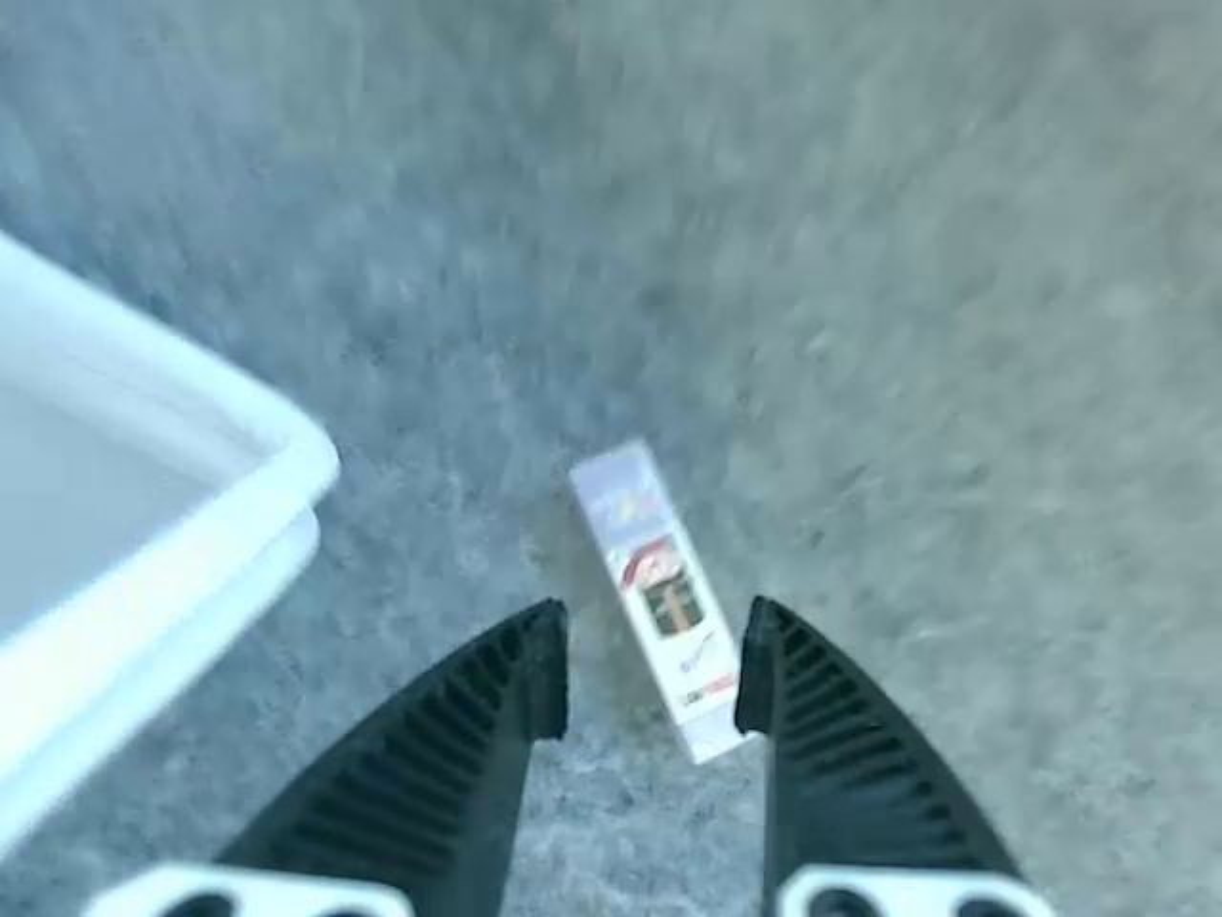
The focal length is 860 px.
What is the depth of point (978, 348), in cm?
19.6
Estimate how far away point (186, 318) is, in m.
0.168
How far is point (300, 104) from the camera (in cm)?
17.9
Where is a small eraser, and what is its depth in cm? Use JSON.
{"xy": [669, 600], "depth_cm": 16.0}
